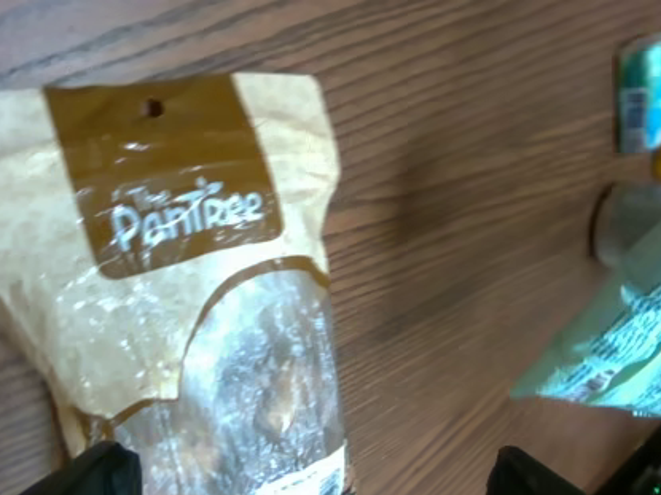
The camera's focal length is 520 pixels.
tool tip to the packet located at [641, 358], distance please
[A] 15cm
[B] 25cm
A
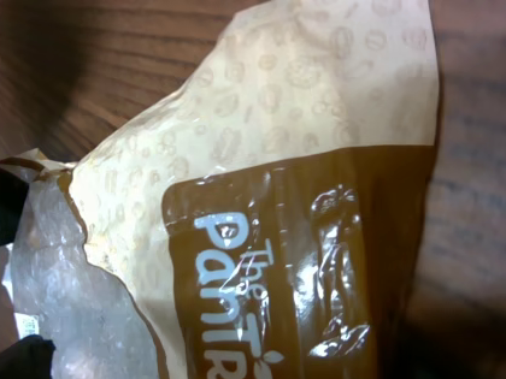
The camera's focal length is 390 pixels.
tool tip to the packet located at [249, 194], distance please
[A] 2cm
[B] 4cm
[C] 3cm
B
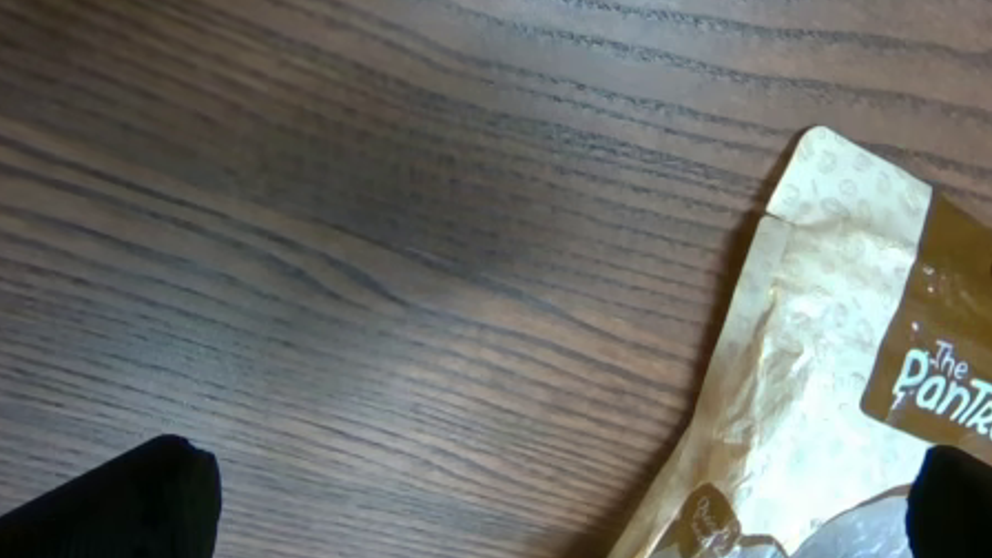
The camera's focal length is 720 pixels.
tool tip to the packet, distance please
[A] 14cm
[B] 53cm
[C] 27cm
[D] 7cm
A
